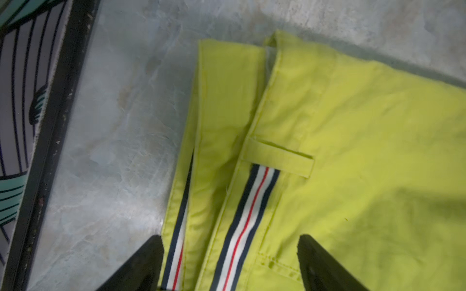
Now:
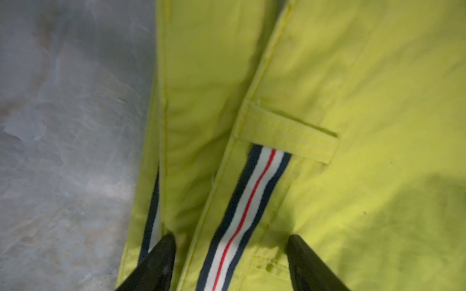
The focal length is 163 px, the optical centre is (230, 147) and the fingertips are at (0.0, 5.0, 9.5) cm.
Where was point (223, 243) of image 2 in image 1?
[234, 239]
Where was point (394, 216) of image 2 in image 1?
[370, 222]
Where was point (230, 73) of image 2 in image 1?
[238, 120]
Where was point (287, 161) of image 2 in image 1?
[277, 175]
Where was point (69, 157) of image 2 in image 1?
[126, 176]
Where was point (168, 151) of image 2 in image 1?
[198, 169]
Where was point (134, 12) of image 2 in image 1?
[177, 84]
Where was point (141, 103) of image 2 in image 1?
[177, 138]
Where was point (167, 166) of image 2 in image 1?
[196, 180]
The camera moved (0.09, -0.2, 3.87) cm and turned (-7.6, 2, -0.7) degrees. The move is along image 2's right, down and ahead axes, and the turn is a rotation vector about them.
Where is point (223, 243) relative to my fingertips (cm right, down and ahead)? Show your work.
In image 1: (234, 239)
Lens distortion: small
Without the rotation = (234, 239) rotated by (7.6, -2, 0.7) degrees = (227, 212)
Shift in y = 212 − 243 = -31 px
Pixels from centre = 212 − 147 = 65 px
Depth = (focal length × move down − pixels from centre × move ahead) / shift = (163 × (-0.2) − 65 × 3.87) / (-31) = (-32.6 − 251.55) / (-31) = -284.15 / (-31) = 9.2 cm
Right of the camera ≈ -0.4 cm
Down from the camera ≈ 5.1 cm
Offset = (right, down, depth) − fingertips = (-0.4, 5.1, 9.2) − (0.0, 5.0, 9.5) = (-0.4, 0.1, -0.3) cm
Between the fingers? yes
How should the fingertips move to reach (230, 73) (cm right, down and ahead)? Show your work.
In image 1: (238, 120)
Lens distortion: small
Without the rotation = (238, 120) rotated by (7.6, -2, 0.7) degrees = (233, 97)
Shift in y = 97 − 73 = 24 px
Pixels from centre = 97 − 147 = -50 px
Depth = (focal length × move down − pixels from centre × move ahead) / shift = (163 × (-0.2) − (-50) × 3.87) / 24 = (-32.6 − (-193.5)) / 24 = 160.9 / 24 = 6.7 cm
Right of the camera = (x − centre x) × depth / focal length = (230 − 230) × 6.7 / 163 = 0.0 cm
Down from the camera = (y − centre y) × depth / focal length = (73 − 147) × 6.7 / 163 = -3.0 cm
Offset = (right, down, depth) − fingertips = (0.0, -3.0, 6.7) − (0.0, 5.0, 9.5) = (0.0, -8.0, -2.8) cm
Between the fingers? no
